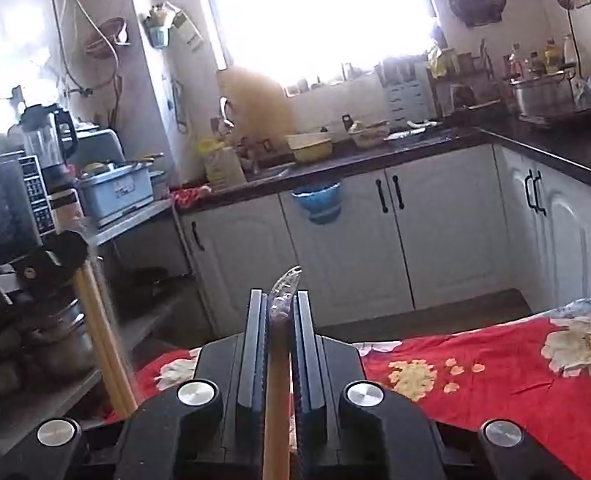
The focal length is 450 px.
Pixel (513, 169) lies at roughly 1.3 metres from the camera.
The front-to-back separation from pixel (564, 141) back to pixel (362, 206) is 0.7 metres.
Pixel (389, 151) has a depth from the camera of 1.6 metres.
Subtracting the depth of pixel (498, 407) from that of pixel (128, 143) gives 1.5 metres.
